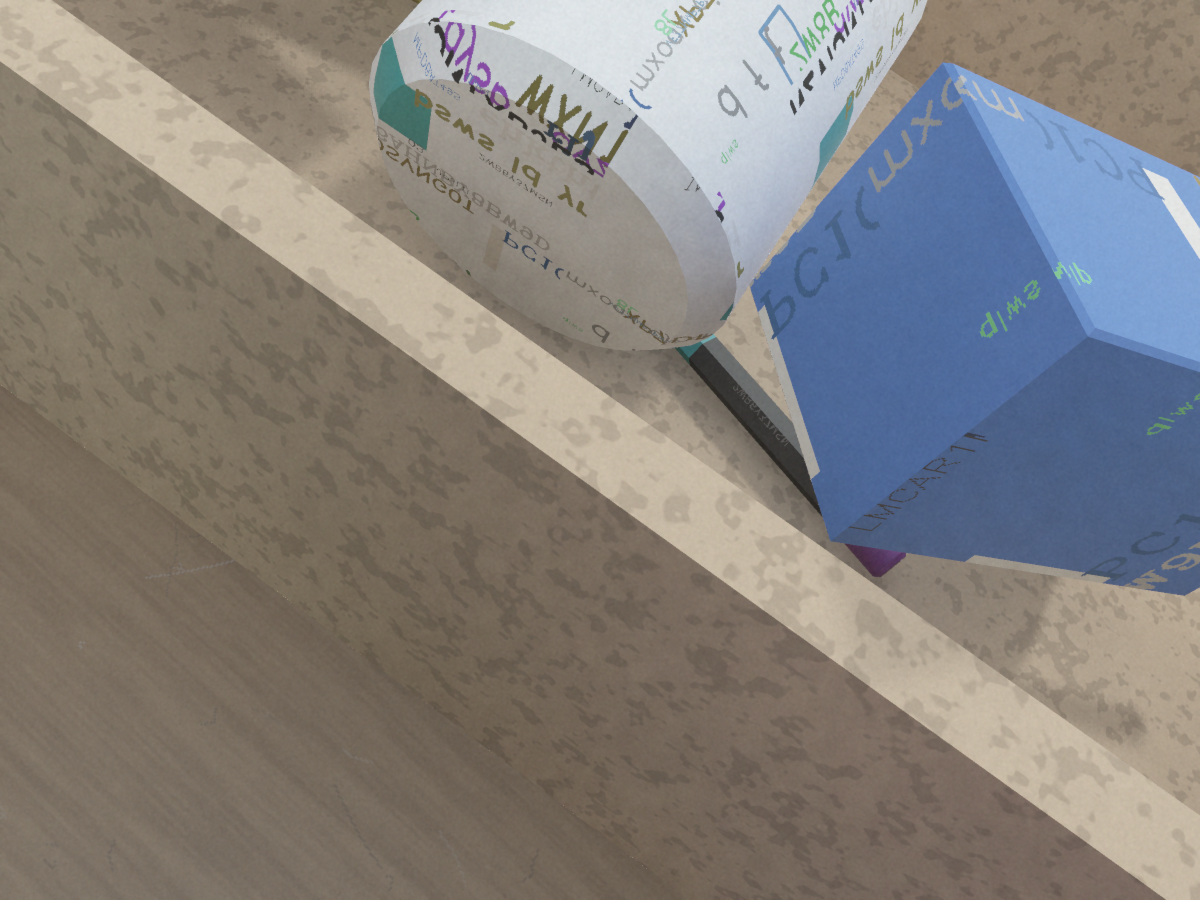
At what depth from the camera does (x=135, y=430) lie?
6.74 inches

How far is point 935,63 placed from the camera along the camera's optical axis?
324 millimetres

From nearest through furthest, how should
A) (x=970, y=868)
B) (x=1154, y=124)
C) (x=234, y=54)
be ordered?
(x=970, y=868)
(x=234, y=54)
(x=1154, y=124)

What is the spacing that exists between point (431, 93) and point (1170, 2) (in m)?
0.214

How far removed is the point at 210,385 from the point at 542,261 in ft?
0.235

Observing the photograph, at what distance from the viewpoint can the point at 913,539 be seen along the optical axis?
0.155 metres

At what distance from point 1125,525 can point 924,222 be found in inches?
2.24

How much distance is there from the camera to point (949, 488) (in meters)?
0.144

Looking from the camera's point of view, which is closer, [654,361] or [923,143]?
[923,143]

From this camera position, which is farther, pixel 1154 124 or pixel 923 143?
pixel 1154 124

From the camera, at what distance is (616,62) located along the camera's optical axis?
0.162m

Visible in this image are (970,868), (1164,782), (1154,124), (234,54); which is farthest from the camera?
(1154,124)

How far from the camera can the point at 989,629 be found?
223mm

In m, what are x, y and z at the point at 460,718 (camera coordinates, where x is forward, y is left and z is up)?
(0.177, 0.023, -0.043)

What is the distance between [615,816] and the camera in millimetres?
171

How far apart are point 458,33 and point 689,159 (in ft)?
0.132

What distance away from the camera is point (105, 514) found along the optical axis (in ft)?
0.592

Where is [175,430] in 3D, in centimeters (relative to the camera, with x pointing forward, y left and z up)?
(16.4, 6.4, 0.3)

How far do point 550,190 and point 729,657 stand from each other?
8.8cm

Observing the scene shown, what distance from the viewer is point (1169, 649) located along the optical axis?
9.30 inches

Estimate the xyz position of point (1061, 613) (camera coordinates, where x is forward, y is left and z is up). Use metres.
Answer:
(0.232, -0.098, -0.035)

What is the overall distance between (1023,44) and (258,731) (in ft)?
0.892

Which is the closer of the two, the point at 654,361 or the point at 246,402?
the point at 246,402
